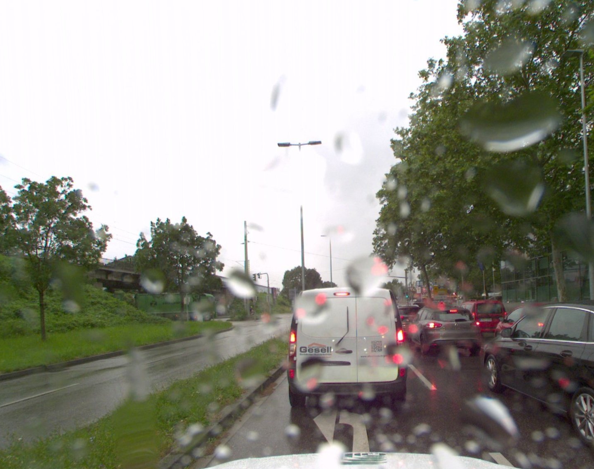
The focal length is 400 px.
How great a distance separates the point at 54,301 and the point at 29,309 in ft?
11.6

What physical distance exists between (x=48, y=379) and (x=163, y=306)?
39.8m

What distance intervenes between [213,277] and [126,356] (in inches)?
569

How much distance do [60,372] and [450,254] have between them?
88.2 feet

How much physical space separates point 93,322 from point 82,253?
9.11m

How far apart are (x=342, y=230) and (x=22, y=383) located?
40.1 ft

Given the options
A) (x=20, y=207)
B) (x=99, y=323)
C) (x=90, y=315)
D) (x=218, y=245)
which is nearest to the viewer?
(x=20, y=207)

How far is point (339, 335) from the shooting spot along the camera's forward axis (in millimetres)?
5406

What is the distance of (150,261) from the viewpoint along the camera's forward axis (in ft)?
108

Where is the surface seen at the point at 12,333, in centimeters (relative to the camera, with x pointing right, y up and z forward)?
(-1354, -487, 2074)

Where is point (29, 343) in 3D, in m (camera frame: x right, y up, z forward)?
(-11.38, -4.78, 18.39)

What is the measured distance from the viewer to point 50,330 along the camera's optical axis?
23.1 meters

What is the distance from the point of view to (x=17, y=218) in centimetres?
1859

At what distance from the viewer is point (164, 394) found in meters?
5.80

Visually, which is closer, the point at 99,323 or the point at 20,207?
the point at 20,207

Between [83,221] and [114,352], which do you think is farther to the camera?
[83,221]

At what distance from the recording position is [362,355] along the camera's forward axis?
530 centimetres

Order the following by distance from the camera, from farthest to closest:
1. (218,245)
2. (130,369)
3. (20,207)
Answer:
(218,245) > (20,207) > (130,369)

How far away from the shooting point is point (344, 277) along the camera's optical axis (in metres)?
5.54

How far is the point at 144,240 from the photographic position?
33712mm

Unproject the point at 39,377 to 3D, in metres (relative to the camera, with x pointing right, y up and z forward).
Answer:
(-7.87, -4.45, 13.00)

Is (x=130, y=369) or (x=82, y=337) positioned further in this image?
(x=82, y=337)

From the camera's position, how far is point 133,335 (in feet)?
73.9
